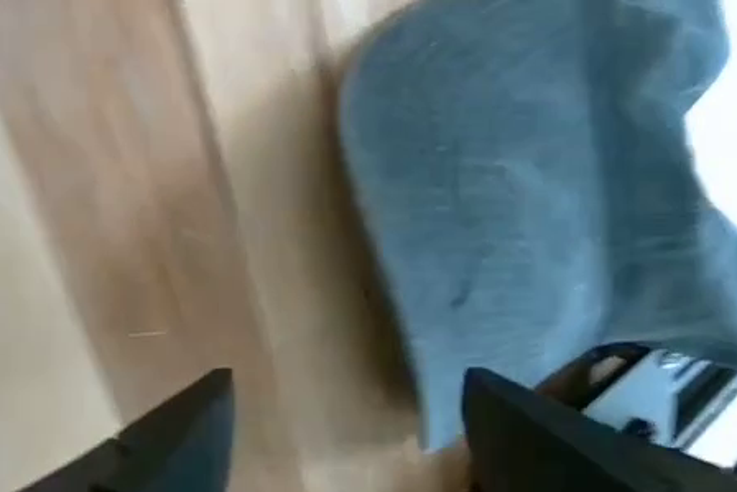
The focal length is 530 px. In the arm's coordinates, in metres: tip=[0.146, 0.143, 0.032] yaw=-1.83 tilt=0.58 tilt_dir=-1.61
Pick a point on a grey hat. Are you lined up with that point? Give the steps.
Grey hat: at (558, 249)
Where the gripper would land: (243, 324)
Error right in the image ≈ 0.098 m
Error up in the image ≈ 0.018 m
Image right, in the arm's axes = (cos(yaw), sin(yaw)) = (cos(-1.83), sin(-1.83)) = (-0.256, -0.967)
Image up, in the arm's axes = (-sin(yaw), cos(yaw)) = (0.967, -0.256)
Move = error right · image right + error up · image up = 0.098 · (-0.256, -0.967) + 0.018 · (0.967, -0.256) = (-0.008, -0.099) m
Goal = tip + move = (0.146, 0.143) + (-0.008, -0.099) = (0.138, 0.044) m
Distance to move = √((-0.008)² + (-0.099)²) = 0.099 m
Lined up (within 0.02 m)? 0.099 ≥ 0.02, so no
